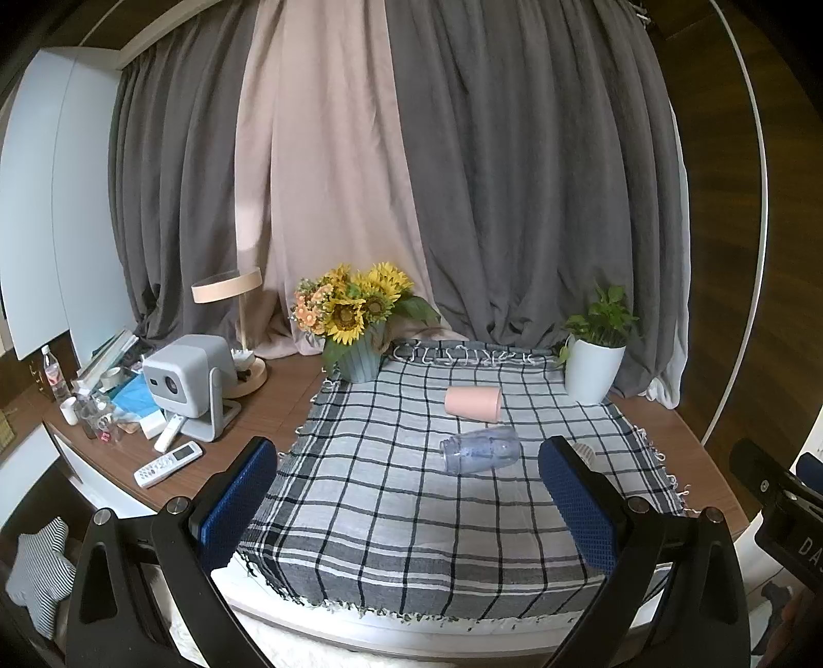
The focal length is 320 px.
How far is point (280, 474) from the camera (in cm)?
47.0
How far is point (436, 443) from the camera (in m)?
0.56
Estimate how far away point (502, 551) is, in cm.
34.2
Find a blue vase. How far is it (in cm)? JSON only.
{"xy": [358, 365], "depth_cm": 72.5}
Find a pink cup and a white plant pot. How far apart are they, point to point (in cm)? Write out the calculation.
Pink cup: pixel (469, 402), depth ~ 59.1 cm
White plant pot: pixel (592, 365), depth ~ 59.1 cm
Gap in the image plane ~ 28.5 cm
Depth gap = 59.1 - 59.1 = 0.0 cm
Total distance = sqrt(gap in the image plane**2 + depth gap**2) = sqrt(28.5**2 + 0.0**2) = 28.5 cm
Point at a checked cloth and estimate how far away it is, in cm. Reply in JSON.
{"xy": [361, 520], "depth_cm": 39.9}
